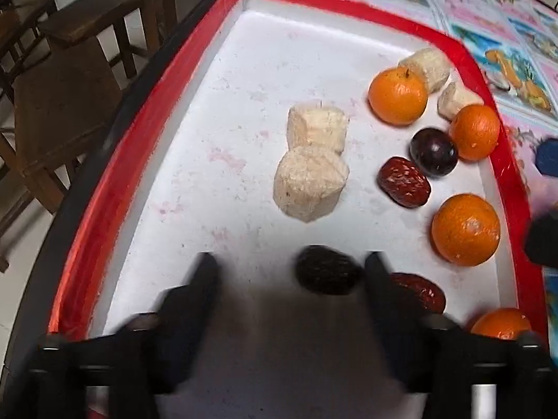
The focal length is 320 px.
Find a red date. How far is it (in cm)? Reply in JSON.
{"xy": [400, 178], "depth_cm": 15.3}
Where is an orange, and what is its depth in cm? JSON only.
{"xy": [464, 225], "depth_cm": 13.0}
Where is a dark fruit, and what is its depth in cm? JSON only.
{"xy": [432, 150], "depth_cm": 16.4}
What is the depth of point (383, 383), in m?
0.113
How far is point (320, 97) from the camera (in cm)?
20.0
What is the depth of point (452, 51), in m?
0.247
